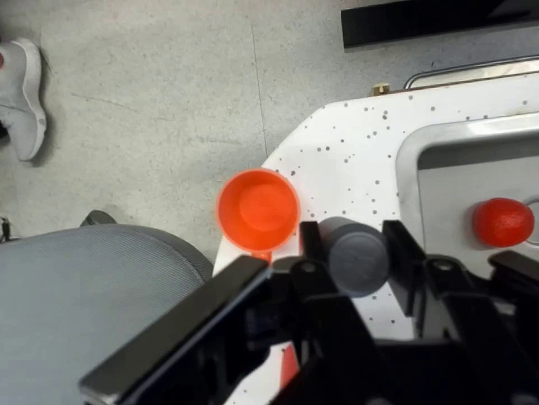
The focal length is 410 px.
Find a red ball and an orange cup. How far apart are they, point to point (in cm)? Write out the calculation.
Red ball: at (502, 220), depth ≈ 31.9 cm
Orange cup: at (257, 201), depth ≈ 30.5 cm
Gap across the image ≈ 18.9 cm
Depth gap = 31.9 - 30.5 = 1.4 cm
Distance = sqrt(gap across the image^2 + depth gap^2) = sqrt(18.9^2 + 1.4^2) = 19.0 cm
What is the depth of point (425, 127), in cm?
28.9
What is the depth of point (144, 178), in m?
0.88
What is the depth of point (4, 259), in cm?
46.4
